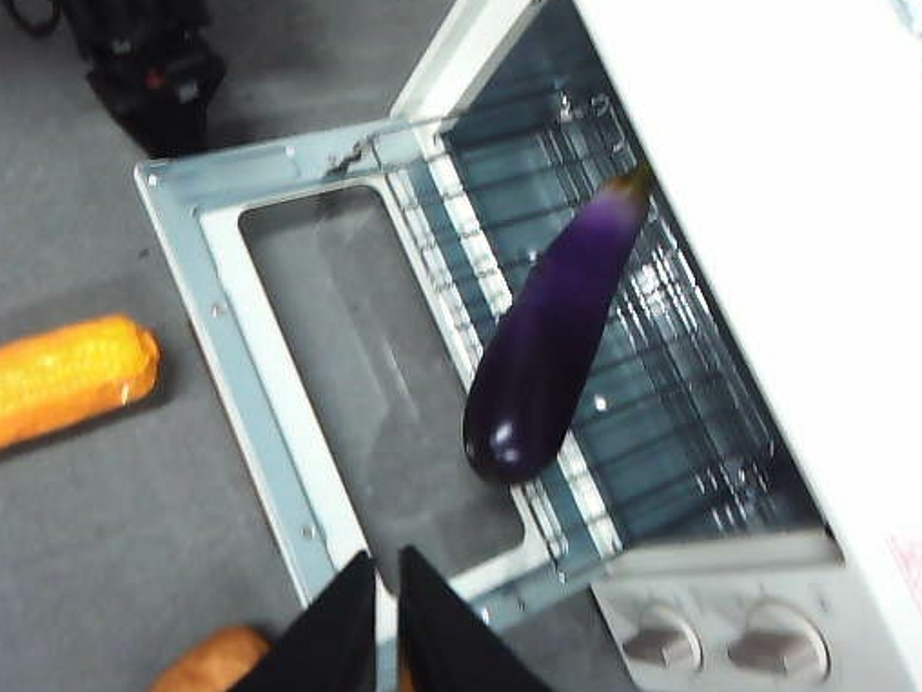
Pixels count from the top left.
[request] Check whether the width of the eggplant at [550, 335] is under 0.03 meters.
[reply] Nope
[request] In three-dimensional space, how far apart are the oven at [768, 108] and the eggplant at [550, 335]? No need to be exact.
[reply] Roughly 0.13 meters
